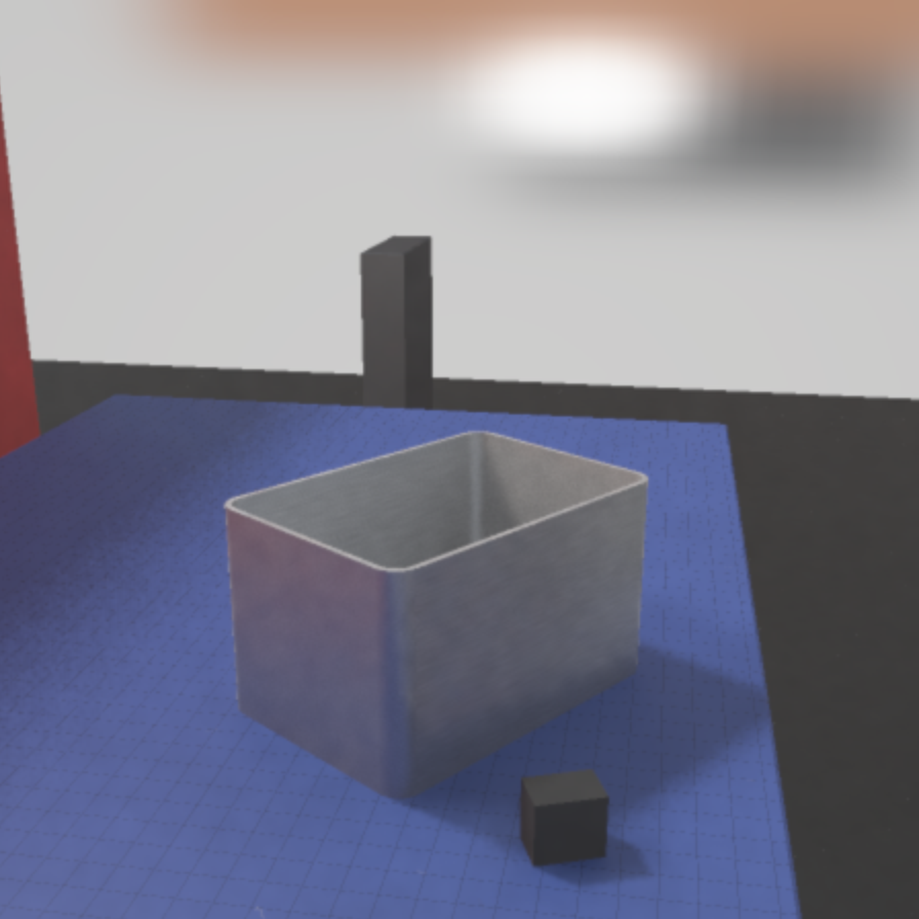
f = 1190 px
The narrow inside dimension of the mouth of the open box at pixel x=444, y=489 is 11.6 centimetres.
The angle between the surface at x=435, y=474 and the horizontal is 90°.
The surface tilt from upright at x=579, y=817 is 0°.
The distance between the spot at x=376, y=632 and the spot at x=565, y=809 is 10.1 centimetres.
